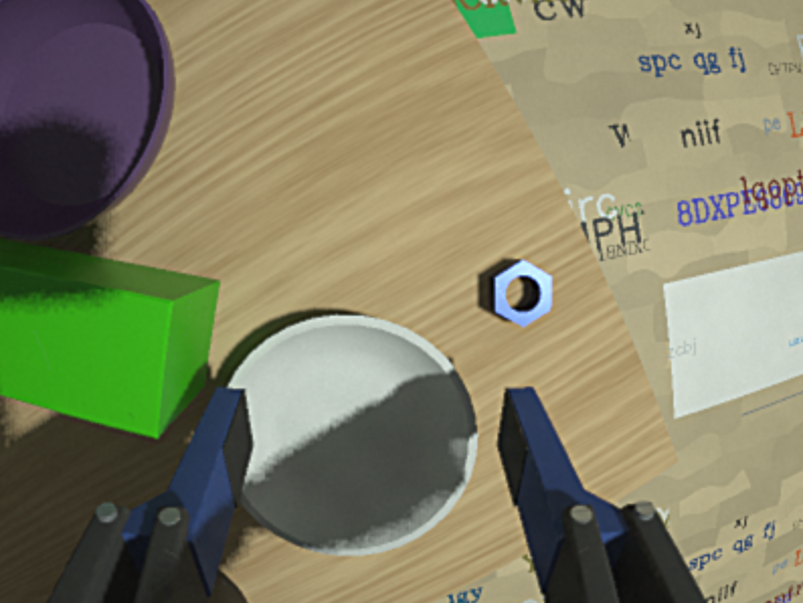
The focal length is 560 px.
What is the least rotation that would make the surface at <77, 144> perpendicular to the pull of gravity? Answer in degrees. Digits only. 0
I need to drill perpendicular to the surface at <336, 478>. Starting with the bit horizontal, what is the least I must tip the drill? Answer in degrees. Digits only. 90
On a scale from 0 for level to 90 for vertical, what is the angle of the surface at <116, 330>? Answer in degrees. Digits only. 0
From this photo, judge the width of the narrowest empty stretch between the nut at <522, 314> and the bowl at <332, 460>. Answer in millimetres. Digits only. 23
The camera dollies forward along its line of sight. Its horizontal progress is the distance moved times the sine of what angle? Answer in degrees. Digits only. 9
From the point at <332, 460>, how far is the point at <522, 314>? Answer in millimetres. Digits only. 84
